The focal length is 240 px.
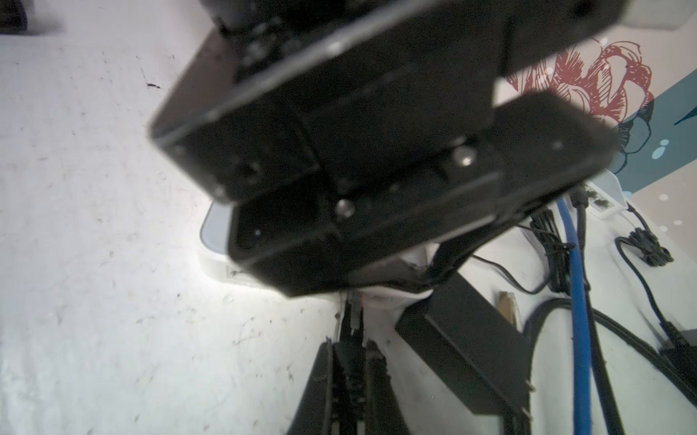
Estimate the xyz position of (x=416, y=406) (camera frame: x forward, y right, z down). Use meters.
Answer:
(0.105, 0.030, 0.078)

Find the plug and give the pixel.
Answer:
(351, 313)

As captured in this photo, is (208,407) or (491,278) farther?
(491,278)

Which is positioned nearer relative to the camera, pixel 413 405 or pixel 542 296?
pixel 413 405

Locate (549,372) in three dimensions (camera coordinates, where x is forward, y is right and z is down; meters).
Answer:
(0.140, 0.116, 0.085)

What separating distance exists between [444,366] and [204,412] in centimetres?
9.2

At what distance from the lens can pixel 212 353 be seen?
3.54 inches

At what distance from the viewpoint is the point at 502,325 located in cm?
11.2

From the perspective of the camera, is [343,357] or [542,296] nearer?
[343,357]

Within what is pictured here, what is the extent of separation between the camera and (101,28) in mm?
150

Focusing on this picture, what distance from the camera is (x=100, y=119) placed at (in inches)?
4.73

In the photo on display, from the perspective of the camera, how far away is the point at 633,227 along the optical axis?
0.29 metres

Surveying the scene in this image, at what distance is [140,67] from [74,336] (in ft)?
0.46

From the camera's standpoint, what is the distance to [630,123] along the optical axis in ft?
1.15

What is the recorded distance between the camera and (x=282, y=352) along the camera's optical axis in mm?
98

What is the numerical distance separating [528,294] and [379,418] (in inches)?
6.13

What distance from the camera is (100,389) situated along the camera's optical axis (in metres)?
0.08

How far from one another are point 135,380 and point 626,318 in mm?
311
